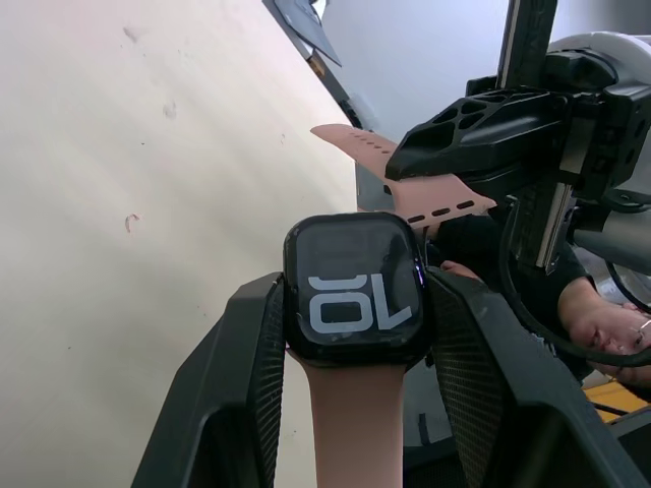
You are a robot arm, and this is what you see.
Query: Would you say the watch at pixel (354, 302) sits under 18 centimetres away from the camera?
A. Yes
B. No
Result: A. Yes
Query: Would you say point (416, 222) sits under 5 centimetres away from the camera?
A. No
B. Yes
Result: A. No
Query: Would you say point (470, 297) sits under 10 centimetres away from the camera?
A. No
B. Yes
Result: B. Yes
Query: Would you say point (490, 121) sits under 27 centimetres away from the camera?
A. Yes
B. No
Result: A. Yes
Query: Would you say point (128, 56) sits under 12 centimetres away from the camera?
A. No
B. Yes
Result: A. No
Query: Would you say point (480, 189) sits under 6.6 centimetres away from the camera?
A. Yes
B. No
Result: B. No
